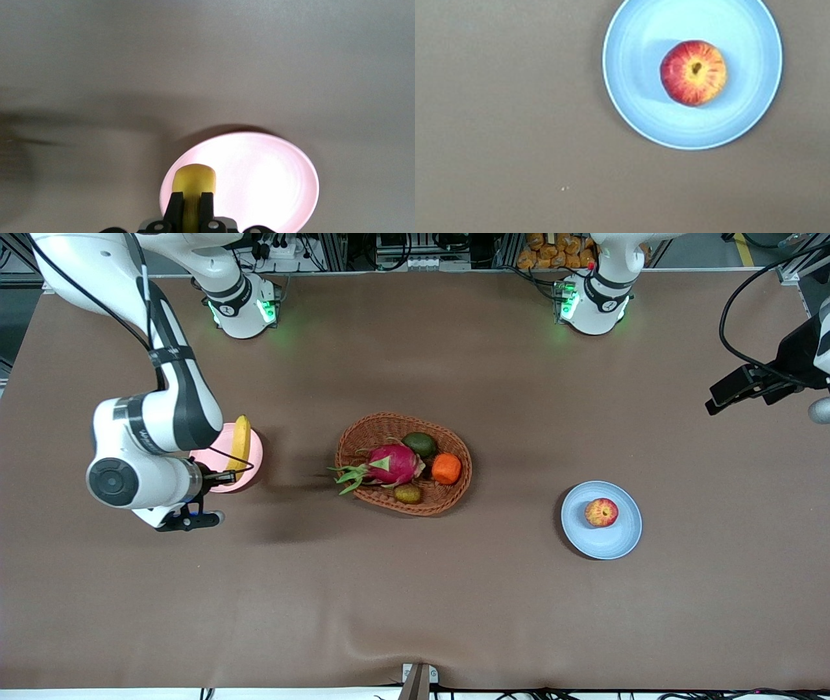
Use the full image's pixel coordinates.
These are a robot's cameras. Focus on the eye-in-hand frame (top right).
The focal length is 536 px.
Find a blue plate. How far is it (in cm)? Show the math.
Pixel: (637, 91)
Edge pixels: (603, 60), (782, 60)
Size in pixels = 782 - 603 = 179 px
True size ~ 19.9 cm
Depth = focal length * true size / size in pixels = 536 * 19.9 / 179 = 59.6 cm
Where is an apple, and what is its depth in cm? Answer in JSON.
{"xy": [694, 70], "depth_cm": 55.3}
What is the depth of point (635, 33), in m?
0.603
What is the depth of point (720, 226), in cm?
64.9
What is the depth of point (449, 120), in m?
0.623
